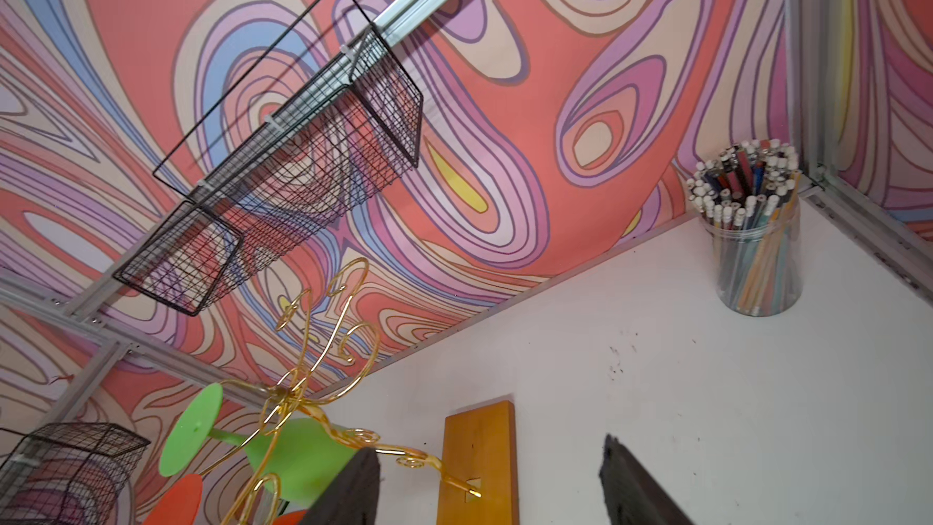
find the forward offset of the pencil jar from the fingertips along the approach axis
In m, please.
About 0.274 meters.
Looking at the image, how far left or right of the fingertips is the pencil jar, in m?
Right by 0.307 meters.
